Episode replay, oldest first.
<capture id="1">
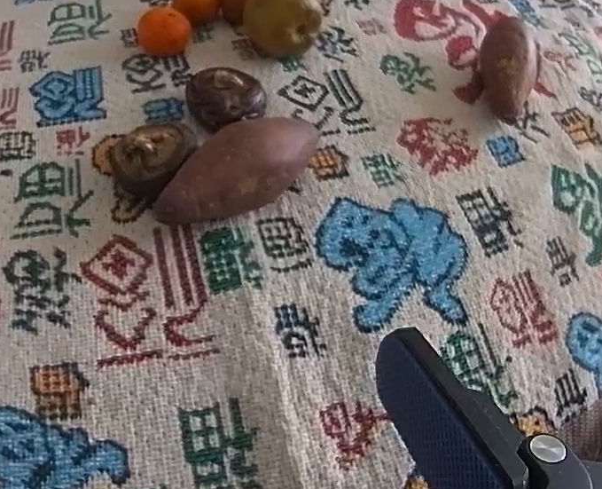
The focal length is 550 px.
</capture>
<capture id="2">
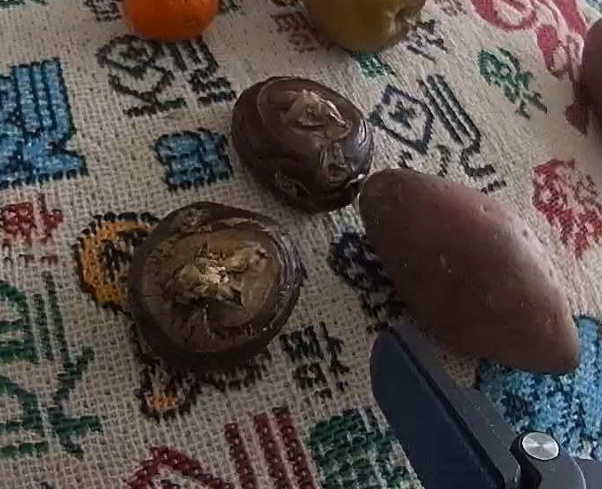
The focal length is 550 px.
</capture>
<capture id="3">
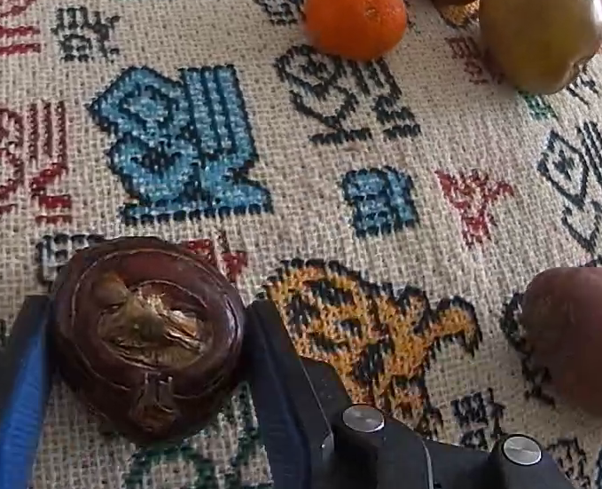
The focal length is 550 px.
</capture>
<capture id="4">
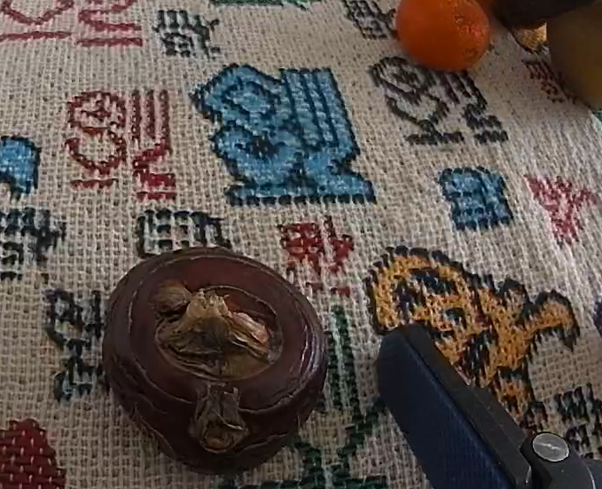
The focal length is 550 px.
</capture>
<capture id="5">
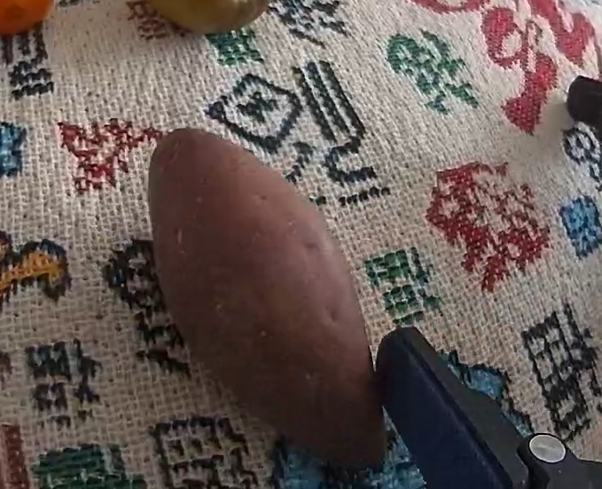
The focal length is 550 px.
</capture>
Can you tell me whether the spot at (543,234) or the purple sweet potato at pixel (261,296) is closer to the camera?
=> purple sweet potato at pixel (261,296)
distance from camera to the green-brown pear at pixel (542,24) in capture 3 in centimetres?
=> 16.3
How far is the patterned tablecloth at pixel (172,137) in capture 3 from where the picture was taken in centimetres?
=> 14.7
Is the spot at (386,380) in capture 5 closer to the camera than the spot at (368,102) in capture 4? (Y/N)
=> Y
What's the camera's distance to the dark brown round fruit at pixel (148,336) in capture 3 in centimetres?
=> 10.0
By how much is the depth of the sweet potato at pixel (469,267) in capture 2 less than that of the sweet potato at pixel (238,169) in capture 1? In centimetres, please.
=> 9.3
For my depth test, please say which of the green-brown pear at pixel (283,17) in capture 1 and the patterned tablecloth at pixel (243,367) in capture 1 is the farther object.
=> green-brown pear
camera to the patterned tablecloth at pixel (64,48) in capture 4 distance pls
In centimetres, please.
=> 14.9
